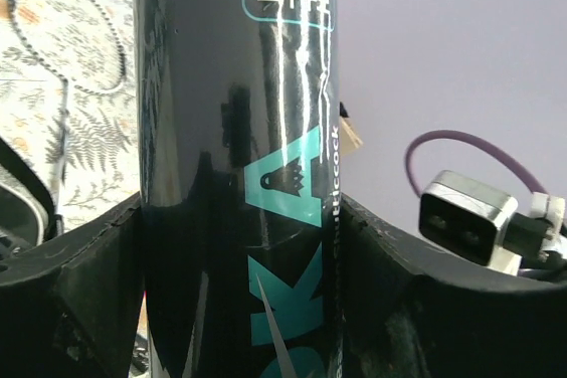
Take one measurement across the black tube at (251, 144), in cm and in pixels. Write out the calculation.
Real size ~ 5.7 cm
Edge pixels: (141, 148), (338, 142)
Size in the image = sqrt((338 - 141)**2 + (148 - 142)**2) = 197 px
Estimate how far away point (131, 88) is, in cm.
65.4
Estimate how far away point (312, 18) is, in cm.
10.5
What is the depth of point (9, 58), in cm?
46.4
